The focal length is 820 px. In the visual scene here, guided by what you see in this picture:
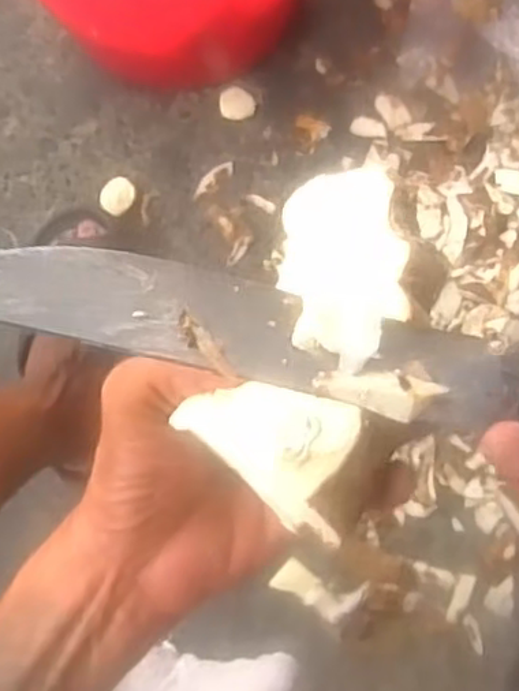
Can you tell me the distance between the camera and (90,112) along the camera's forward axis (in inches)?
32.95

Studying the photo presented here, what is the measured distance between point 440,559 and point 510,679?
0.369ft

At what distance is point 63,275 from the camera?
214mm

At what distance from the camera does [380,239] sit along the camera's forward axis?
0.995 ft

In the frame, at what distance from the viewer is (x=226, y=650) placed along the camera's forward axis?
749 mm

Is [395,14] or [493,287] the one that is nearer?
[493,287]

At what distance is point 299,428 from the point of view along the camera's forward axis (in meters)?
0.275

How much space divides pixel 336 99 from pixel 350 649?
51.1 centimetres

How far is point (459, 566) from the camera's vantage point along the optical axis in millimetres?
731

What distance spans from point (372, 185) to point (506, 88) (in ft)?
1.726

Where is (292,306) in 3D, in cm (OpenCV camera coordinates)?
(1.1, -1.3, 25.4)

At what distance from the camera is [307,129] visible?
799 millimetres

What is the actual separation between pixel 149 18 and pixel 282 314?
543 millimetres

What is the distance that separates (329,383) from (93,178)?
634 mm

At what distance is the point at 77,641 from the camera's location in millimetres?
318

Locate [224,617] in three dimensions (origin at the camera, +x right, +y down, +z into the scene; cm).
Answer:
(-2.4, 22.9, 74.7)

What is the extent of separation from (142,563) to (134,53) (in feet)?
1.791

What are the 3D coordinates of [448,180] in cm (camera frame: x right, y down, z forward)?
(18.2, -15.8, 75.9)

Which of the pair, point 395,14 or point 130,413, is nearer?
point 130,413

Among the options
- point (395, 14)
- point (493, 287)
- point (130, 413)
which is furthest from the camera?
point (395, 14)

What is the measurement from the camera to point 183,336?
0.223 meters

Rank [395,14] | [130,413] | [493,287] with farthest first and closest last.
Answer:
[395,14] > [493,287] > [130,413]
